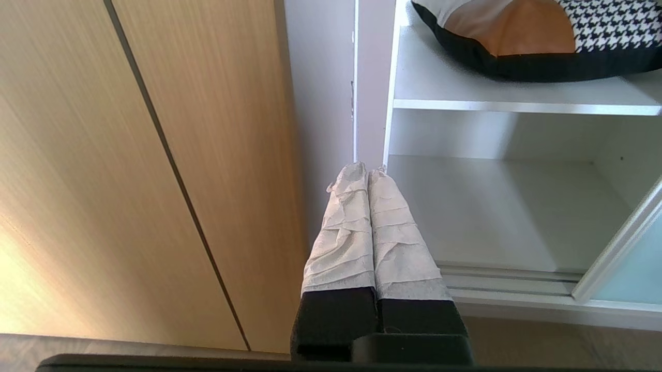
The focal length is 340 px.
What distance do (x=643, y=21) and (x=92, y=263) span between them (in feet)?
3.54

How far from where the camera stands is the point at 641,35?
0.58m

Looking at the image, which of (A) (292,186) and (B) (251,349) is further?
(B) (251,349)

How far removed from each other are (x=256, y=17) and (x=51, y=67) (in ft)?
0.81

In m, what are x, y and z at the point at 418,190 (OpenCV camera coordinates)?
(0.268, -0.004, 1.035)

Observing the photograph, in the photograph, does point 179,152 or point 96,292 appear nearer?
point 179,152

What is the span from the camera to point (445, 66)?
668mm

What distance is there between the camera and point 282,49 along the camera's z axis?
34.2 cm

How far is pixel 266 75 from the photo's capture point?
0.36 metres

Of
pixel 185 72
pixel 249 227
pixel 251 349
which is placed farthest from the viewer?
pixel 251 349

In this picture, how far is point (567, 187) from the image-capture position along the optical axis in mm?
1030

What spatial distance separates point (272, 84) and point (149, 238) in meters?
0.36

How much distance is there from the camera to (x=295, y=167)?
0.44 meters

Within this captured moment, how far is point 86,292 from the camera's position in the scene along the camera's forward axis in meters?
0.69

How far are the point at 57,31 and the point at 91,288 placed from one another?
53.4 cm

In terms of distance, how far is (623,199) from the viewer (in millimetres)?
939

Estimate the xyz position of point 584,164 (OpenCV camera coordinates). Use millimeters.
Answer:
(823, -90, 1077)

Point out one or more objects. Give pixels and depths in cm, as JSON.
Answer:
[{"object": "cushion", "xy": [516, 35], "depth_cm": 58.6}]
